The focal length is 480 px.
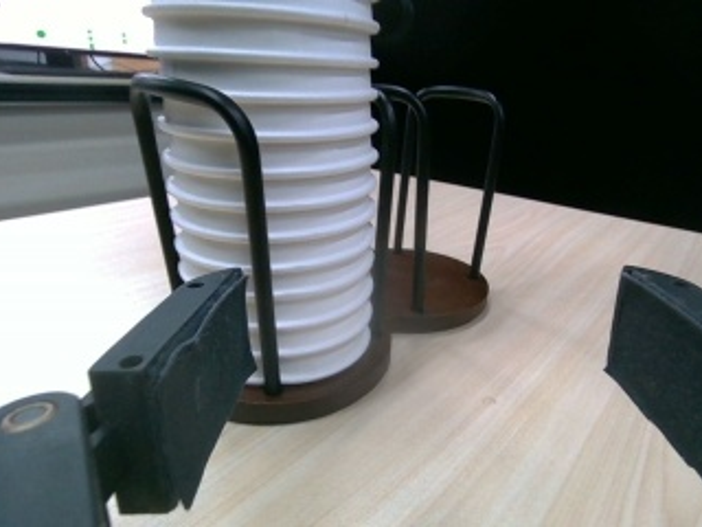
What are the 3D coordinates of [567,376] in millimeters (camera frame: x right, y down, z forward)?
(108, 56, 230)

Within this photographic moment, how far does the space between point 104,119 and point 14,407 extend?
1604mm

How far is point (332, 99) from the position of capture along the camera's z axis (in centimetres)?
16.4

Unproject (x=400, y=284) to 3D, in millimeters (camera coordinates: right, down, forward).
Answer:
(32, 13, 301)

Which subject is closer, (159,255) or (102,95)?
(159,255)

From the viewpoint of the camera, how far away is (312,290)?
0.618 feet

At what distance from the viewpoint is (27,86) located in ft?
3.209

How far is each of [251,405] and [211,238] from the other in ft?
0.223

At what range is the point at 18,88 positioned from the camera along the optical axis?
3.195 ft

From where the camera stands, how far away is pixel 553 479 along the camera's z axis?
0.558ft

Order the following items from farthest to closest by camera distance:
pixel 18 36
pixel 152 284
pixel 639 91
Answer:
pixel 18 36
pixel 639 91
pixel 152 284

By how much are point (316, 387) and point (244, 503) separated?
0.054 metres

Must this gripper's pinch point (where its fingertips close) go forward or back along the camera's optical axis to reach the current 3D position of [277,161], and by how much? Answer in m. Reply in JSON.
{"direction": "forward", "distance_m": 0.054}

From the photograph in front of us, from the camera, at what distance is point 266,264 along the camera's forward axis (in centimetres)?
17.0

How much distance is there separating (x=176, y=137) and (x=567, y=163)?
2.761ft

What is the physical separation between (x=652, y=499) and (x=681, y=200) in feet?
2.345

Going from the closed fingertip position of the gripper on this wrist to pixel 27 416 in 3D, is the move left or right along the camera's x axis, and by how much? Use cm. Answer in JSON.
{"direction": "left", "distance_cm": 5.8}

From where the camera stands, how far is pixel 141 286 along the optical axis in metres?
0.320

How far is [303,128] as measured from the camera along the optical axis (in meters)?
0.165

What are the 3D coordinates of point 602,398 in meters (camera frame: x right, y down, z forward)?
(0.117, 0.063, 0.214)

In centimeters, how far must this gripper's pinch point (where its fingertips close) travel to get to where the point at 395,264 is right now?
21.9

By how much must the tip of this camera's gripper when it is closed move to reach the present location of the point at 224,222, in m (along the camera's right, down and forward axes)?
(-0.063, -0.022, 0.064)

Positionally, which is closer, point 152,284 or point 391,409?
point 391,409

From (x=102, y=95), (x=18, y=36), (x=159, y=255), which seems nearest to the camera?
(x=159, y=255)

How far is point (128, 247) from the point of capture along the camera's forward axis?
0.389 meters

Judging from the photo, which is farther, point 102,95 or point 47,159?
point 47,159
